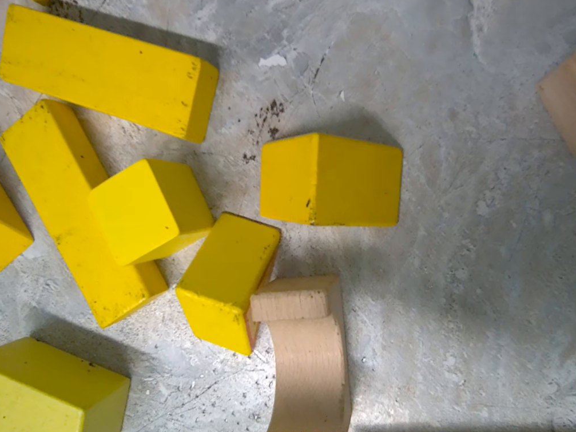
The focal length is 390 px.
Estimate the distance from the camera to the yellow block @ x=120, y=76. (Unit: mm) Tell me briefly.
The depth of the yellow block @ x=120, y=76 is 153 mm.
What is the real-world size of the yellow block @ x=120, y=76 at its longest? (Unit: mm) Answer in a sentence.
The maximum extent of the yellow block @ x=120, y=76 is roughly 91 mm.
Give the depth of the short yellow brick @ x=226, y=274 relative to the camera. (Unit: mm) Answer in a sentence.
The range from the camera to the short yellow brick @ x=226, y=274 is 151 mm.
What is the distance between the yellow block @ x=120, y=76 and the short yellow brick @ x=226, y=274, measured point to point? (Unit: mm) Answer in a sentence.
The yellow block @ x=120, y=76 and the short yellow brick @ x=226, y=274 sit about 85 mm from each other.
